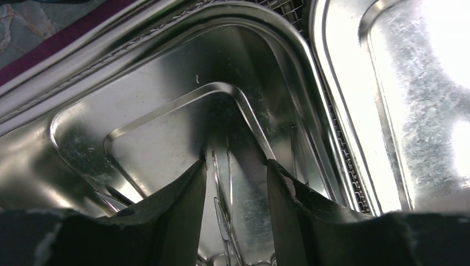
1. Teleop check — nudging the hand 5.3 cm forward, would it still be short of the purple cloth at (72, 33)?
no
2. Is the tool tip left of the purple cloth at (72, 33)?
no
